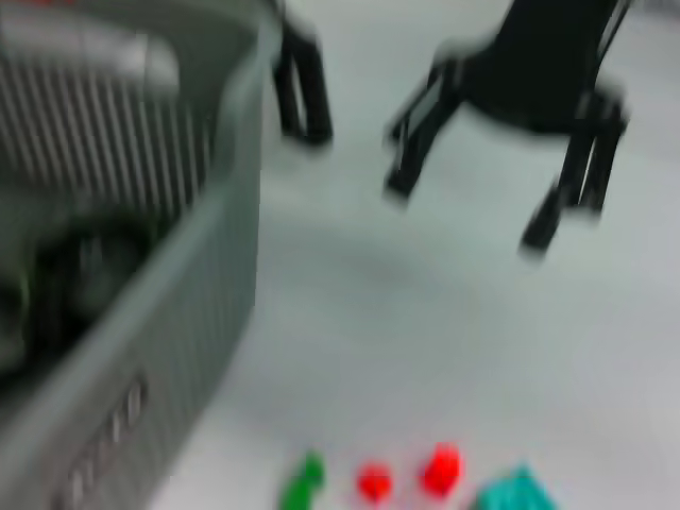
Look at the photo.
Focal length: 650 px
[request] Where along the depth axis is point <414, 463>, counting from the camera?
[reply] 35.3 cm
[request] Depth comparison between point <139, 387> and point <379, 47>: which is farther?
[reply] point <379, 47>
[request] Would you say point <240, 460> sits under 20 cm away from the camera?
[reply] no
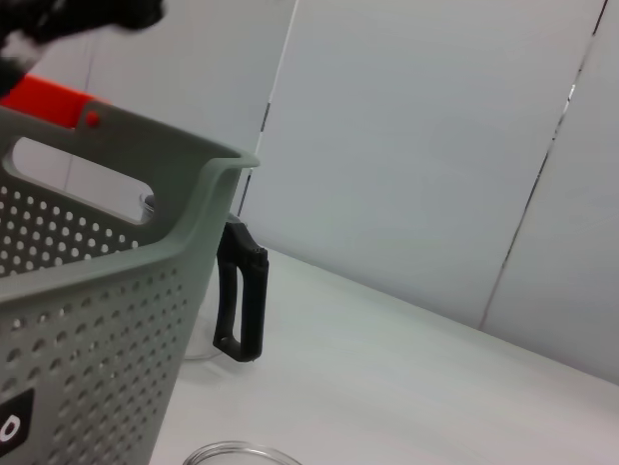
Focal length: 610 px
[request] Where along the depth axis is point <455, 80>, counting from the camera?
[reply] 84.0 cm
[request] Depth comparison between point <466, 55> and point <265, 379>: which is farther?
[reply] point <466, 55>
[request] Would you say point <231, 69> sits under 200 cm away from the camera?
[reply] yes
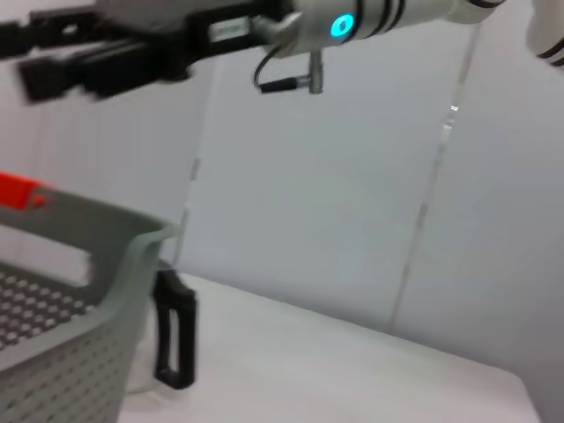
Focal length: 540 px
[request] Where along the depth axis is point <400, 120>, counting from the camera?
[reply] 87.0 cm
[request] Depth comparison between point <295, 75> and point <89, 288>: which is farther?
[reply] point <295, 75>
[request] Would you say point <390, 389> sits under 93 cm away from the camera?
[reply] yes
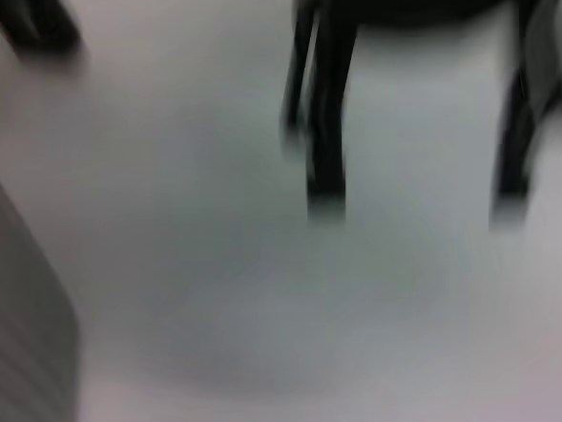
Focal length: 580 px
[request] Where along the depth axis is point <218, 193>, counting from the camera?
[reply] 38.0 cm
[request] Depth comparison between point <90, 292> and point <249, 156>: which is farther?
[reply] point <249, 156>
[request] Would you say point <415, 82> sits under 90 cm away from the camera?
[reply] yes
